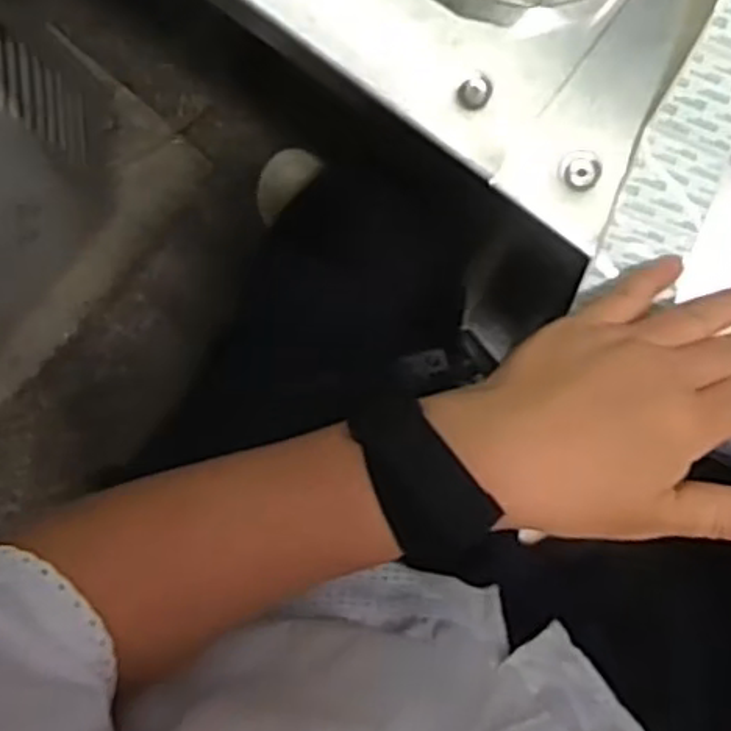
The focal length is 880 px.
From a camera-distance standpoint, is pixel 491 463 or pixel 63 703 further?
pixel 491 463

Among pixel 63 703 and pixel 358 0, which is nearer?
pixel 63 703

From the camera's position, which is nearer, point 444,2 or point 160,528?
point 160,528

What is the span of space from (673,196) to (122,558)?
0.273 meters

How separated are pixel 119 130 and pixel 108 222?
11.5 centimetres

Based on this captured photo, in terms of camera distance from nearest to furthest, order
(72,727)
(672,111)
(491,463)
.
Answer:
(72,727), (491,463), (672,111)

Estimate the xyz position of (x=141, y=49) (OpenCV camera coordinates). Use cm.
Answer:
(-30.0, -42.3, 114.1)

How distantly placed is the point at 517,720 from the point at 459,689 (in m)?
0.022

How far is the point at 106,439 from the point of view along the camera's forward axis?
1.163 metres

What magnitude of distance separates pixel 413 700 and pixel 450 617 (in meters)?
0.130

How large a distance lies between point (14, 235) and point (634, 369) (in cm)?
74.2

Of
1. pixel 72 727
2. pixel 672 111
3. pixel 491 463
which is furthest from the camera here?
pixel 672 111

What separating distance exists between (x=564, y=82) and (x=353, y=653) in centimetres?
26.0

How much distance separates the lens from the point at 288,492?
32.4cm

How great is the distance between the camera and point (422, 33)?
39.3cm

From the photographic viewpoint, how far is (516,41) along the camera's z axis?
1.286ft

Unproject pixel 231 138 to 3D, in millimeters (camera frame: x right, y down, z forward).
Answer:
(-174, -296, 1124)

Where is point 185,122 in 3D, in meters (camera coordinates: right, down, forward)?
(-0.232, -0.313, 1.105)

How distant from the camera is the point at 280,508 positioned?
32.3 cm

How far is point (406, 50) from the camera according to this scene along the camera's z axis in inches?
15.43

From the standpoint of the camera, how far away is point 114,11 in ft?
3.817

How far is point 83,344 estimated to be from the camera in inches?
44.30

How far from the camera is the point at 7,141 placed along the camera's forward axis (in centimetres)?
77.4
